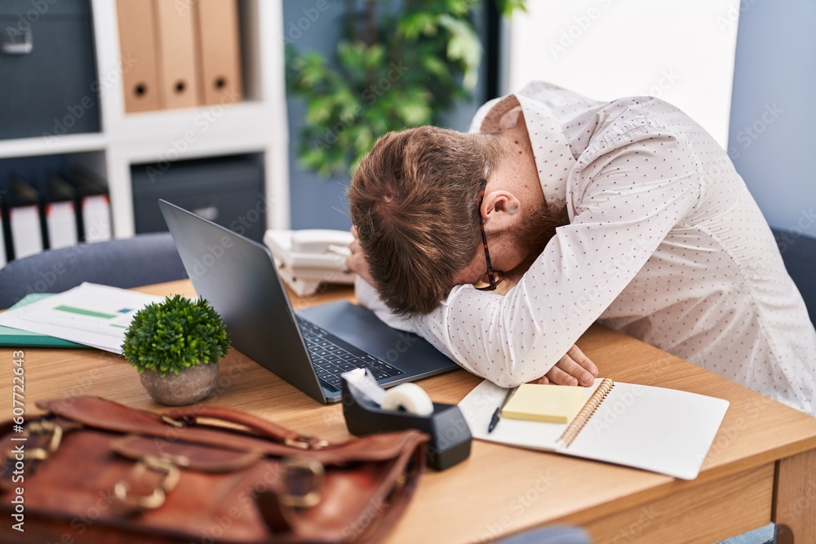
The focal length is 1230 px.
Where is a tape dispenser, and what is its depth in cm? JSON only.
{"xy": [405, 416], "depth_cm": 126.4}
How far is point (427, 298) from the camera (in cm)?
152.9
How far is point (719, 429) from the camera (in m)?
1.334
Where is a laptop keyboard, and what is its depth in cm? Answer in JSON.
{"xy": [339, 357], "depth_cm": 153.9}
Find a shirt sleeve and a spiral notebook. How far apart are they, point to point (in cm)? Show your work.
Shirt sleeve: at (570, 264), depth: about 143.6 cm
Spiral notebook: at (613, 426), depth: about 133.6 cm
Difference across the image: about 18.0 cm
Depth difference = 143.6 - 133.6 = 10.0 cm
Straight-line distance = sqrt(difference across the image^2 + depth difference^2) = sqrt(18.0^2 + 10.0^2) = 20.6 cm
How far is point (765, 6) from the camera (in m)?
1.767
